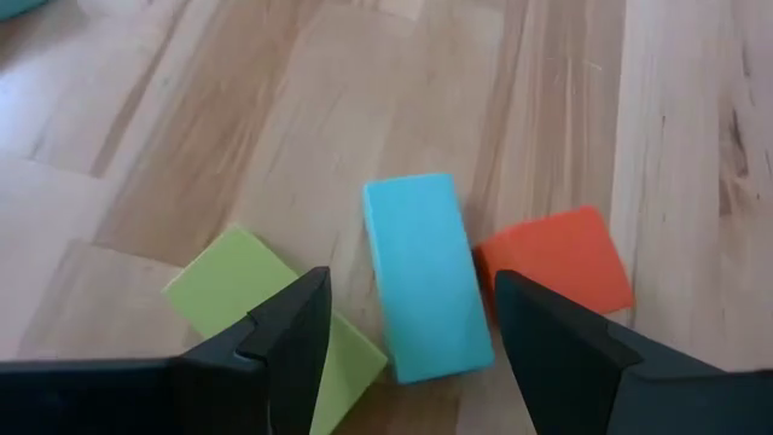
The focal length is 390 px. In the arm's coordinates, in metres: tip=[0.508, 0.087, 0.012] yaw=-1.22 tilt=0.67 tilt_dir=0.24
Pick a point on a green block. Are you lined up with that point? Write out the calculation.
Green block: pixel (236, 280)
Going straight down, the gripper lands at: (421, 292)
Offset right in the image ≈ -0.054 m
Offset up in the image ≈ 0.003 m
Image right, in the arm's axes = (cos(yaw), sin(yaw)) = (cos(-1.22), sin(-1.22)) = (0.344, -0.939)
Image up, in the arm's axes = (-sin(yaw), cos(yaw)) = (0.939, 0.344)
Move = offset right * image right + offset up * image up = -0.054 * (0.344, -0.939) + 0.003 * (0.939, 0.344) = (-0.016, 0.052) m
Target = tip + move = (0.508, 0.087) + (-0.016, 0.052) = (0.492, 0.139) m
Distance to move = sqrt((-0.016)^2 + 0.052^2) = 0.054 m
Lined up (within 0.02 m)? 0.054 >= 0.02, so no
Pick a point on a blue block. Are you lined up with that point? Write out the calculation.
Blue block: pixel (425, 272)
Going straight down, the gripper lands at: (421, 292)
Offset right in the image ≈ 0.001 m
Offset up in the image ≈ 0.006 m
Image right, in the arm's axes = (cos(yaw), sin(yaw)) = (cos(-1.22), sin(-1.22)) = (0.344, -0.939)
Image up, in the arm's axes = (-sin(yaw), cos(yaw)) = (0.939, 0.344)
Move = offset right * image right + offset up * image up = 0.001 * (0.344, -0.939) + 0.006 * (0.939, 0.344) = (0.006, 0.001) m
Target = tip + move = (0.508, 0.087) + (0.006, 0.001) = (0.514, 0.088) m
Distance to move = sqrt(0.006^2 + 0.001^2) = 0.006 m
Lined up (within 0.02 m)? 0.006 < 0.02, so yes
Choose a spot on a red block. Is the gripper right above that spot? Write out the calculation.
Red block: pixel (556, 261)
Going straight down, the gripper lands at: (421, 292)
Offset right in the image ≈ 0.036 m
Offset up in the image ≈ 0.007 m
Image right, in the arm's axes = (cos(yaw), sin(yaw)) = (cos(-1.22), sin(-1.22)) = (0.344, -0.939)
Image up, in the arm's axes = (-sin(yaw), cos(yaw)) = (0.939, 0.344)
Move = offset right * image right + offset up * image up = 0.036 * (0.344, -0.939) + 0.007 * (0.939, 0.344) = (0.019, -0.031) m
Target = tip + move = (0.508, 0.087) + (0.019, -0.031) = (0.527, 0.056) m
Distance to move = sqrt(0.019^2 + (-0.031)^2) = 0.036 m
Lined up (within 0.02 m)? 0.036 >= 0.02, so no
